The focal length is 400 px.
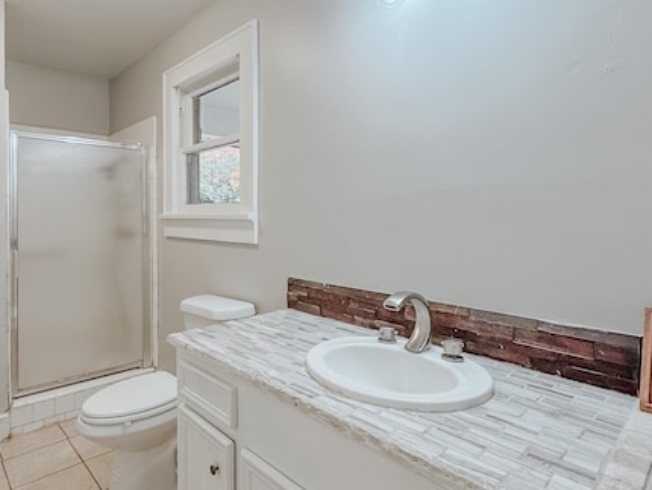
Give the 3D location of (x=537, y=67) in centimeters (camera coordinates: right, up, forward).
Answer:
(53, 45, 107)

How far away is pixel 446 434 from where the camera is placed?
29.6 inches

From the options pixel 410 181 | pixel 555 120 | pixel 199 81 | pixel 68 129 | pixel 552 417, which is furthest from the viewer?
pixel 68 129

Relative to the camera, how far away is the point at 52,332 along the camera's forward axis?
2.31 meters

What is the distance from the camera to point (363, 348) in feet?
4.01

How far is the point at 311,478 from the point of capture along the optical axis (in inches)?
34.7

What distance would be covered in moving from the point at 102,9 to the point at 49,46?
716 millimetres

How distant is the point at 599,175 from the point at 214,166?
1841mm

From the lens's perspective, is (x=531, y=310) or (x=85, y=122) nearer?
(x=531, y=310)

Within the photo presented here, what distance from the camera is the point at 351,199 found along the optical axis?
1490 mm

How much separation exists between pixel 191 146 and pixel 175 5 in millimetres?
750

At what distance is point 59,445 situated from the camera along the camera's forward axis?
80.7 inches

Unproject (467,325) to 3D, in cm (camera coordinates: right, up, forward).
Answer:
(40, -23, 120)

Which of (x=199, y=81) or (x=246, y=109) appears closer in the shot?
(x=246, y=109)

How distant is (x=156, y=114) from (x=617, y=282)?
103 inches

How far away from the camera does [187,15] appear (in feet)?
7.24

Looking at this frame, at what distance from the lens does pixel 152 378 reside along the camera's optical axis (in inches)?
71.5

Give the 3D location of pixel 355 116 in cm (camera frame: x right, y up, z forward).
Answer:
(10, 46, 146)

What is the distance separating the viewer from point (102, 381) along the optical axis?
2.50 meters

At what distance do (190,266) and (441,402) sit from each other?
6.08 feet

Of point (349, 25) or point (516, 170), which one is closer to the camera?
point (516, 170)

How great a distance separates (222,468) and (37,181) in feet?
6.73

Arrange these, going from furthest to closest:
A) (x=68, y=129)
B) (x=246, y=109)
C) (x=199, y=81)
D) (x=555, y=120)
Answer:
(x=68, y=129) > (x=199, y=81) > (x=246, y=109) > (x=555, y=120)
